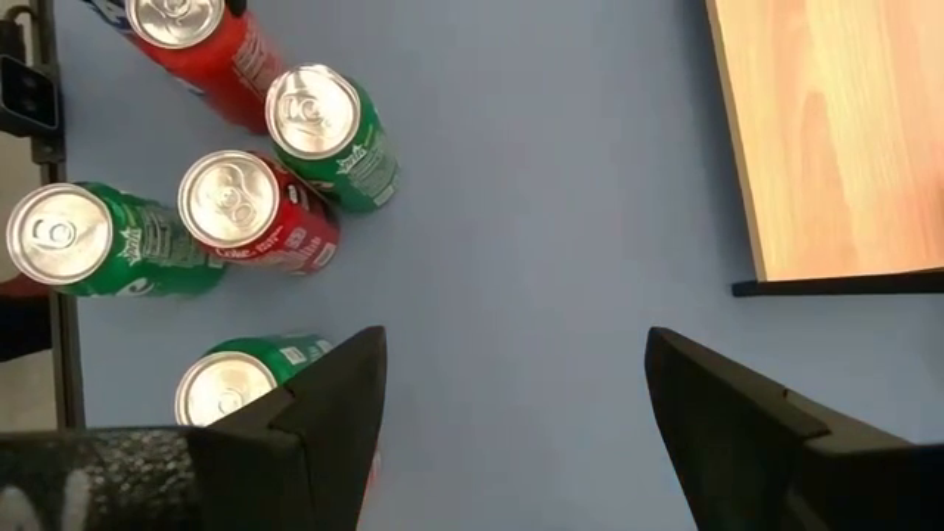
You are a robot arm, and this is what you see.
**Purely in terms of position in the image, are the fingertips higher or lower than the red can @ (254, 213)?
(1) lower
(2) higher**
(1)

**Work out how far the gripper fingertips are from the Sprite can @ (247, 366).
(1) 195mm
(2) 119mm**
(1)

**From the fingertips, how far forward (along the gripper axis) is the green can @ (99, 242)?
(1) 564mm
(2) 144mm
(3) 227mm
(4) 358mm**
(2)

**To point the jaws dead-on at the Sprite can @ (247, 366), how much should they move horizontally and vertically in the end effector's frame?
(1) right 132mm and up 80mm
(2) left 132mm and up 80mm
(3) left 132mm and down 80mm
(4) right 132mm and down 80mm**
(3)

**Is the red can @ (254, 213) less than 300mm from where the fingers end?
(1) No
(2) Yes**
(2)

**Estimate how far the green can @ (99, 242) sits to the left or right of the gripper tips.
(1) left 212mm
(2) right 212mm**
(1)

